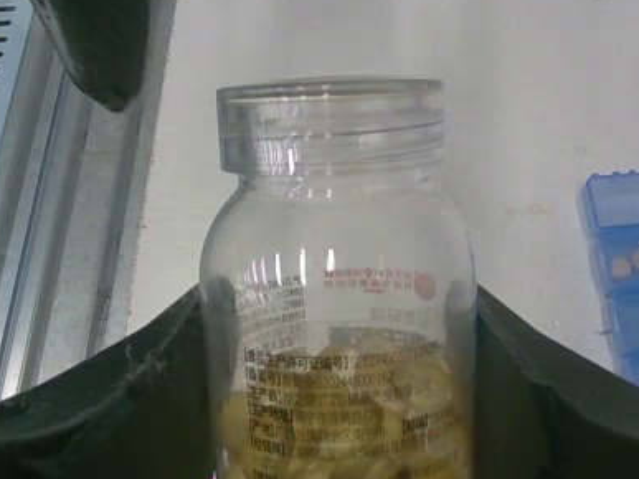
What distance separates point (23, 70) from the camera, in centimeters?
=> 37.9 cm or so.
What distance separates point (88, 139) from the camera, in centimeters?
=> 35.8 cm or so.
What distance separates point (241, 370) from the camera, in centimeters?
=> 10.6 cm or so.
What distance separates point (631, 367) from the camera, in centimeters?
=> 26.9 cm or so.
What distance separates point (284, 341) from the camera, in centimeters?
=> 10.1 cm or so.
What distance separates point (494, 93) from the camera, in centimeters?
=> 34.0 cm or so.
